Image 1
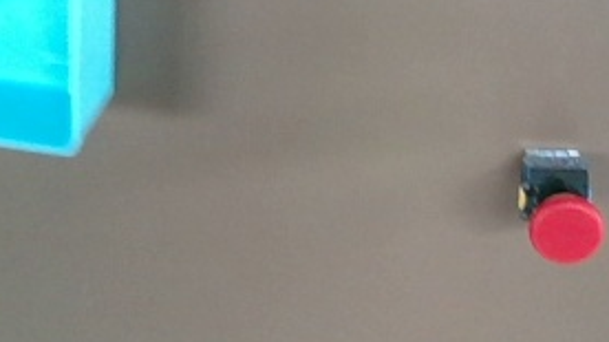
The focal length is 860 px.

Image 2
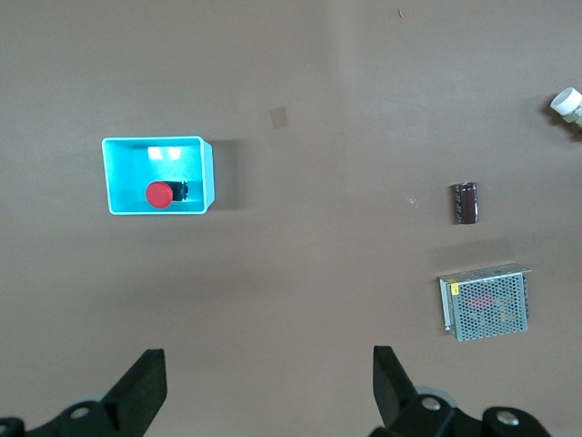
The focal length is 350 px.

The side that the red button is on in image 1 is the right.
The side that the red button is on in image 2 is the left.
